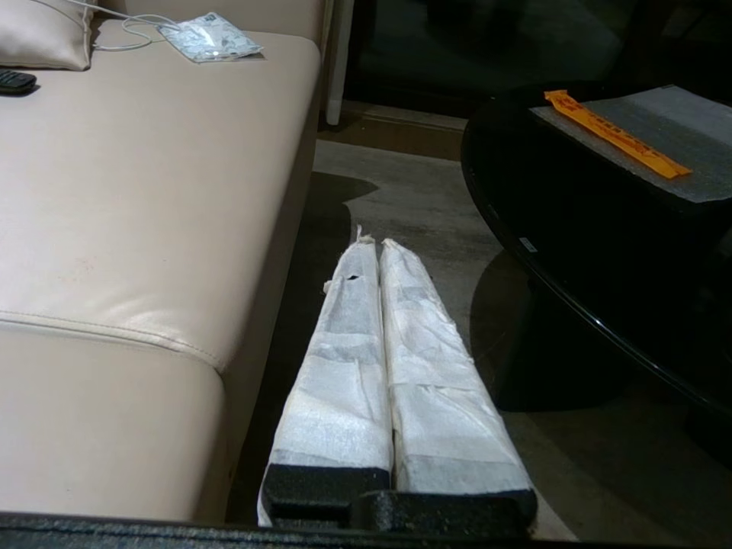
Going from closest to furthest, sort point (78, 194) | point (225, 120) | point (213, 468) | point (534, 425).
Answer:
point (213, 468)
point (78, 194)
point (225, 120)
point (534, 425)

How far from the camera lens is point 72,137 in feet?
1.870

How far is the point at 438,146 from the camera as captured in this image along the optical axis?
1672 mm

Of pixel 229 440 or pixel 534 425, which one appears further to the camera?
pixel 534 425

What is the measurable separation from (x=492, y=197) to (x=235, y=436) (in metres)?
0.416

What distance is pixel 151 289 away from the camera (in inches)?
16.63

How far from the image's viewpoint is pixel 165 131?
0.610m

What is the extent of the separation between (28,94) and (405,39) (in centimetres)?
133.7

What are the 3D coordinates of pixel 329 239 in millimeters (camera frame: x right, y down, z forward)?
(-95, -86, 1225)

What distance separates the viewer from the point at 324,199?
4.436ft

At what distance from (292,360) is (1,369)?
0.595 m

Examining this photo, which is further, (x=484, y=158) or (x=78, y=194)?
(x=484, y=158)

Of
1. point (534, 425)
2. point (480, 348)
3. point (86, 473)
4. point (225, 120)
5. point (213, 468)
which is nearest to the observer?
point (86, 473)

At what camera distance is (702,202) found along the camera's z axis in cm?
69.8

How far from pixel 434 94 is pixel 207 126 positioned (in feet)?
4.419

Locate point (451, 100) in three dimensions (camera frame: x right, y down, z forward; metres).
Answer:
(0.306, -0.633, 1.830)

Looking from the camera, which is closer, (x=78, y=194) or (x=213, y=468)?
(x=213, y=468)

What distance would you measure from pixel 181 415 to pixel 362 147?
53.64 inches

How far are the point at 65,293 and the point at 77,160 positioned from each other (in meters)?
0.213

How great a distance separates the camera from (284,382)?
877mm

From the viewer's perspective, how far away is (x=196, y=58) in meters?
0.773

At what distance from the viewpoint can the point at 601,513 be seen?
31.49 inches

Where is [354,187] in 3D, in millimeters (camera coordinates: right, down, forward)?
(-36, -246, 1418)
